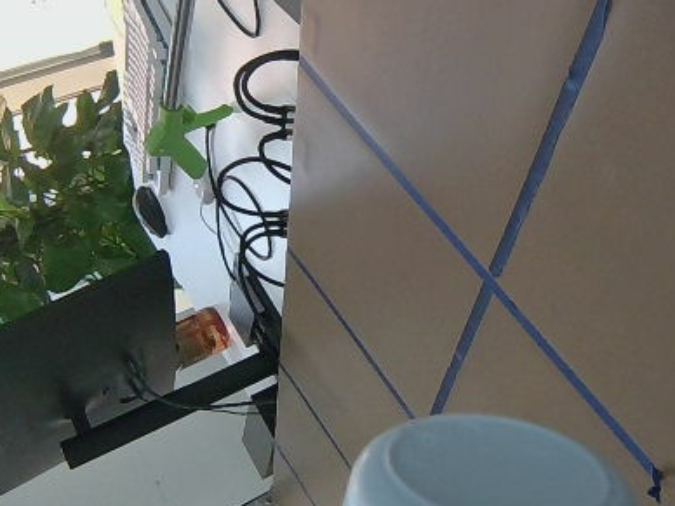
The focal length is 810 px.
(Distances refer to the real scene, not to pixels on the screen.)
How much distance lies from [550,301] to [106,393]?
854 mm

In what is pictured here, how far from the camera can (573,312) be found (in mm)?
454

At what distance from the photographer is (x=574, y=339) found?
0.463 metres

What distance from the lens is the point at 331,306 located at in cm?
78.5

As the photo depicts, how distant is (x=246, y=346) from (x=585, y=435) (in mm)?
876

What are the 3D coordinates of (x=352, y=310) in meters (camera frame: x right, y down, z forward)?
(0.014, 0.052, 0.741)

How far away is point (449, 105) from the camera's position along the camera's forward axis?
478mm

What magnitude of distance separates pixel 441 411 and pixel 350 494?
0.522m

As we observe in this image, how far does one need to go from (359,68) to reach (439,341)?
0.697 ft

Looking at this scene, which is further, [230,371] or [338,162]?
[230,371]

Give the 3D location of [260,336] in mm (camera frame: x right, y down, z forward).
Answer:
(-117, 128, 1252)

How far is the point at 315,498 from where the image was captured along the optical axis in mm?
1133

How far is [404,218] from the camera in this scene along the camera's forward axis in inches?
22.99

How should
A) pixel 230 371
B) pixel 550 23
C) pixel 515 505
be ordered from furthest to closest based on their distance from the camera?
pixel 230 371
pixel 550 23
pixel 515 505

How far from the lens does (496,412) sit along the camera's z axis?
0.581 metres

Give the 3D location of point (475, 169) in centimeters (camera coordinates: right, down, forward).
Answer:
(8.3, -5.0, 48.1)

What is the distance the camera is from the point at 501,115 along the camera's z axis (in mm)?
439

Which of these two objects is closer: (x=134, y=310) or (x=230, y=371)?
(x=134, y=310)

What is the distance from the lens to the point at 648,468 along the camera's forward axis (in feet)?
1.482

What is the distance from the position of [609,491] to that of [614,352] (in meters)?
0.308

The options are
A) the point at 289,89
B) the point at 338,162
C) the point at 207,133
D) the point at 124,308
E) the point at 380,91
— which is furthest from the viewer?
the point at 207,133
